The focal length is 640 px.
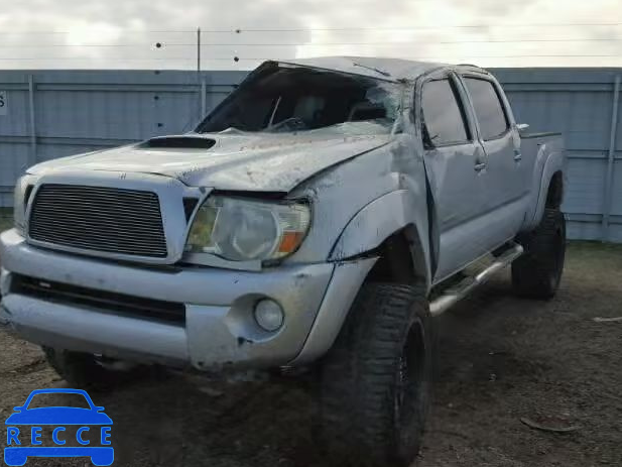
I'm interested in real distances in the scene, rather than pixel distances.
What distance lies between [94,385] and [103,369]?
0.34ft

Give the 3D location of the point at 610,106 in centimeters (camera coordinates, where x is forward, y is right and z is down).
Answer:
(1002, 466, -198)

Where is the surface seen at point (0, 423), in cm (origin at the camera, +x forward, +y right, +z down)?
(319, -154, 94)

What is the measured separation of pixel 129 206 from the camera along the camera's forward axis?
246 cm

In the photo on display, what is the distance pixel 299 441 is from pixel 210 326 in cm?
101

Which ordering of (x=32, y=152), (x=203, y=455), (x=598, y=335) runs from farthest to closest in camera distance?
(x=32, y=152) → (x=598, y=335) → (x=203, y=455)

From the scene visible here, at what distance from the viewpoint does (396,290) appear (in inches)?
110

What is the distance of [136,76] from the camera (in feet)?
39.0

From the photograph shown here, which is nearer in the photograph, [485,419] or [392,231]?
[392,231]

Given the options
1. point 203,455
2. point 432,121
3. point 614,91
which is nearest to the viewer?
point 203,455

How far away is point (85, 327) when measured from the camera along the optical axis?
2464 millimetres

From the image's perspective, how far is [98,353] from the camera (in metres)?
2.53

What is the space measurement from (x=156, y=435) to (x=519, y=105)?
29.0 ft

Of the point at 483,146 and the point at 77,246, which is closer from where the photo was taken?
the point at 77,246

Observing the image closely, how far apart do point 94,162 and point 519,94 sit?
887 cm

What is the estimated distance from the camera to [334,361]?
255cm

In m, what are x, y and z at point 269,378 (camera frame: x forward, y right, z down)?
(2.65, -0.17, 0.60)

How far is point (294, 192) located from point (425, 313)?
0.95m

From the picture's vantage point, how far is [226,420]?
325cm

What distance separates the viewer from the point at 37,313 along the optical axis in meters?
2.59

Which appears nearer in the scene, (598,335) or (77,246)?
(77,246)

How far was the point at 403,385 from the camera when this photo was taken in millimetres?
2843

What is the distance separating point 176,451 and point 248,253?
3.76 ft
